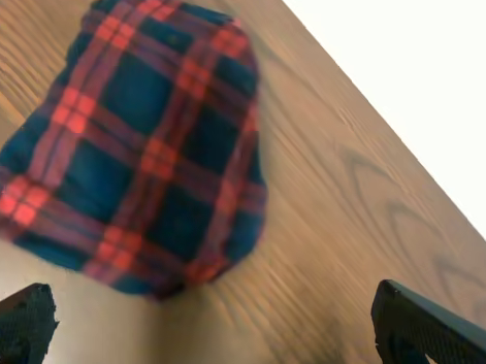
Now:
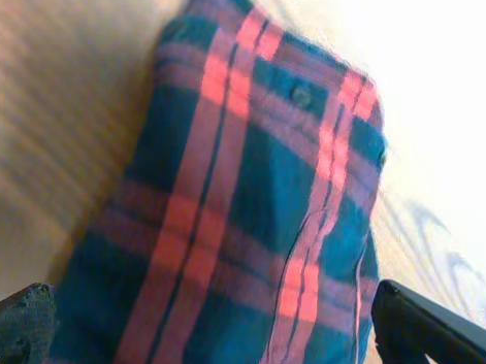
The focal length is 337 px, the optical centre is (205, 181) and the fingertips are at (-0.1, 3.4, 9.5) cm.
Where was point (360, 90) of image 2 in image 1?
[232, 38]
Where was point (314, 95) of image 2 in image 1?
[181, 39]
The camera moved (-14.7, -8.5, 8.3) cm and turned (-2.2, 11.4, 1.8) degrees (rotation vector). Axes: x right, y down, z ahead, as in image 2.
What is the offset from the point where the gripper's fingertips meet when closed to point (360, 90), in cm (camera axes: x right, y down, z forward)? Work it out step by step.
Match in image 1: (232, 38)
Lens distortion: small
With the camera's turn undone = (232, 38) rotated by (2.2, -11.4, -1.8) degrees = (160, 22)
Shift in x = 160 - 360 = -200 px
Pixels from centre = 160 - 205 = -45 px
Depth = (focal length * move right - pixels from centre * move ahead) / shift = (337 * (-14.7) - (-45) * 8.3) / (-200) = (-4953.9 - (-373.5)) / (-200) = -4580.4 / (-200) = 22.9 cm
Right of the camera = (x - centre x) * depth / focal length = (360 - 205) * 22.9 / 337 = 10.5 cm
Down from the camera = (y - centre y) * depth / focal length = (90 - 181) * 22.9 / 337 = -6.2 cm
From the fingertips = (right, down, depth) - fingertips = (10.5, -6.2, 22.9) - (-0.1, 3.4, 9.5) = (10.6, -9.6, 13.4) cm
Would the fingertips close on that exact spot? no
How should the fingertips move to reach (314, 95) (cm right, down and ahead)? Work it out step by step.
Match in image 1: (181, 39)
Lens distortion: small
With the camera's turn undone = (181, 39) rotated by (2.2, -11.4, -1.8) degrees = (106, 20)
Shift in x = 106 - 314 = -208 px
Pixels from centre = 106 - 205 = -99 px
Depth = (focal length * move right - pixels from centre * move ahead) / shift = (337 * (-14.7) - (-99) * 8.3) / (-208) = (-4953.9 - (-821.7)) / (-208) = -4132.2 / (-208) = 19.9 cm
Right of the camera = (x - centre x) * depth / focal length = (314 - 205) * 19.9 / 337 = 6.4 cm
Down from the camera = (y - centre y) * depth / focal length = (95 - 181) * 19.9 / 337 = -5.1 cm
From the fingertips = (right, down, depth) - fingertips = (6.4, -5.1, 19.9) - (-0.1, 3.4, 9.5) = (6.5, -8.5, 10.4) cm
Would the fingertips close on that exact spot? no
